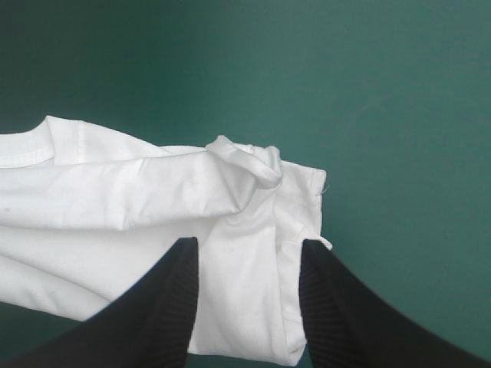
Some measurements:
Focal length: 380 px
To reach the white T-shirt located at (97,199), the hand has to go left.
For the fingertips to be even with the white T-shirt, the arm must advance 4 inches.
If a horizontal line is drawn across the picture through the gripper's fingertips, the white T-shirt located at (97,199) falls above it.
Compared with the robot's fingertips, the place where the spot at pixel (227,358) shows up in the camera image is lower.
